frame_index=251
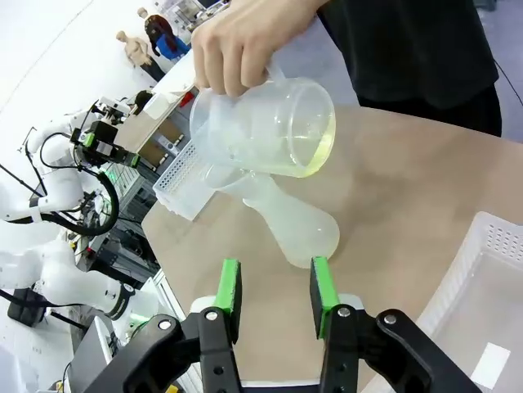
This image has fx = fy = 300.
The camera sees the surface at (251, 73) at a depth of 23.5 cm.
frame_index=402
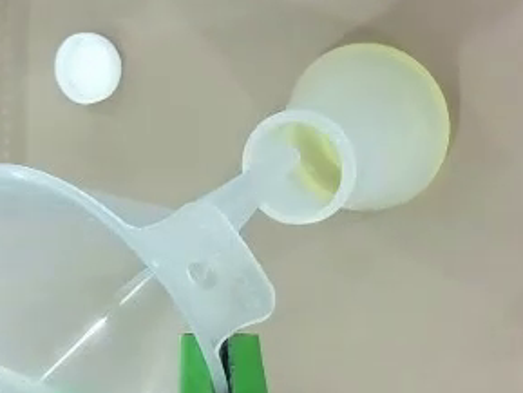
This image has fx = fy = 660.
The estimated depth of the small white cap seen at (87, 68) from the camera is 47.7 cm.
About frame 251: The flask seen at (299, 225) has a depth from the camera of 41.5 cm.
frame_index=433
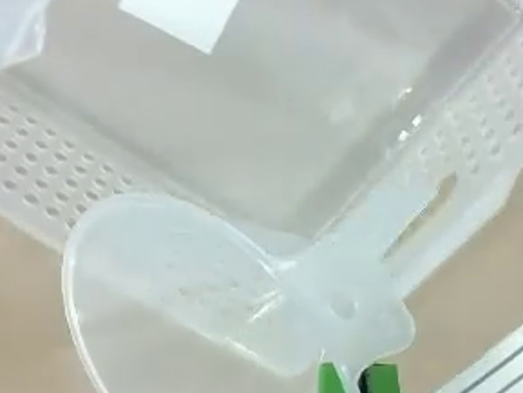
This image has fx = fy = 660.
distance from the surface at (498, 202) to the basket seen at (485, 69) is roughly 8.3 cm
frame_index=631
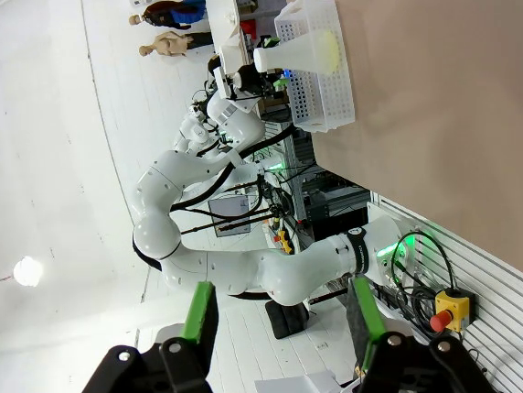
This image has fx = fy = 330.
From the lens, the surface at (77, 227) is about 418.2 cm away.
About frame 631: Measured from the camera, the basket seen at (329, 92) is 64.1 cm away.
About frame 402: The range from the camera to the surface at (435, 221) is 41.9 cm.
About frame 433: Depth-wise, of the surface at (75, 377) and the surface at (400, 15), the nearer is the surface at (400, 15).
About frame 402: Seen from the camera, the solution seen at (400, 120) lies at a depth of 35.0 cm.
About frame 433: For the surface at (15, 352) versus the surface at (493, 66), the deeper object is the surface at (15, 352).
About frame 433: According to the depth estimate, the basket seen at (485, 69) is 30.1 cm from the camera.
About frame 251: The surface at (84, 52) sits 331.5 cm from the camera.
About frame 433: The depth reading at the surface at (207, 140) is 34.2 cm.
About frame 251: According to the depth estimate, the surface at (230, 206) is 70.5 cm from the camera.
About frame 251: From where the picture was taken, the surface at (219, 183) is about 35.3 cm away.
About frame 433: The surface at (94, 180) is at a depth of 32.9 cm.
